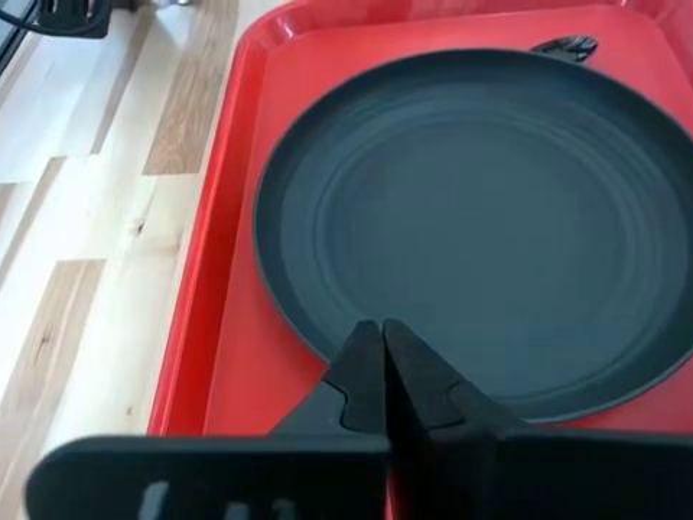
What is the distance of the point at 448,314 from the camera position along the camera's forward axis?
0.842 ft

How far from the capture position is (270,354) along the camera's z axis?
0.26 metres

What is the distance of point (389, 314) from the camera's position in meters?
0.26

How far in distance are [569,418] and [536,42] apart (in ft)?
1.00

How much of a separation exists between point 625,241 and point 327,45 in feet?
0.92

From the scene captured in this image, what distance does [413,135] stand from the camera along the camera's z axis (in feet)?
1.08

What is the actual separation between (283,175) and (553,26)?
0.27 m

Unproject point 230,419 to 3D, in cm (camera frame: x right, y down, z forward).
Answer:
(-6.2, 8.4, 24.3)

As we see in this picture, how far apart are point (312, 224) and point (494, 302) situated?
0.12 m

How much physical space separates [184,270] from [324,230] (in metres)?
0.09

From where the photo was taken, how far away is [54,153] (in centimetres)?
36.9

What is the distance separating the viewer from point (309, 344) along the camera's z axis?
0.23m

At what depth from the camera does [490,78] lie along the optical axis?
0.33 metres

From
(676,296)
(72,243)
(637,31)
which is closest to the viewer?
(676,296)

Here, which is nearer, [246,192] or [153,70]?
[246,192]

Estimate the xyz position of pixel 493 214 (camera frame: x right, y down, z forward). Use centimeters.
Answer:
(8.9, -2.8, 29.1)

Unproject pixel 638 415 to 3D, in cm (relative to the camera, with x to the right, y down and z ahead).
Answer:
(14.0, 7.5, 23.0)

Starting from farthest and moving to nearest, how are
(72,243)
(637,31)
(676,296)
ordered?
(637,31), (72,243), (676,296)

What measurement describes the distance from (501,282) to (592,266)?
0.164ft

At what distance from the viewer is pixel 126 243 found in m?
0.31

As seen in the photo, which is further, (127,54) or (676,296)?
(127,54)

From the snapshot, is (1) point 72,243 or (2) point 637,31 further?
(2) point 637,31

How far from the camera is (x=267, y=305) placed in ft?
0.91
